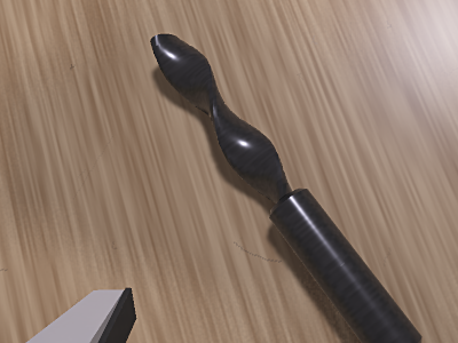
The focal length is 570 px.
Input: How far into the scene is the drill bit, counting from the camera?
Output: 5.3 inches
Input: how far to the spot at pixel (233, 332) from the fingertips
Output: 1.4 inches
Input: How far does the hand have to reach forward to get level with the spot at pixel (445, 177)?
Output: 1.4 inches
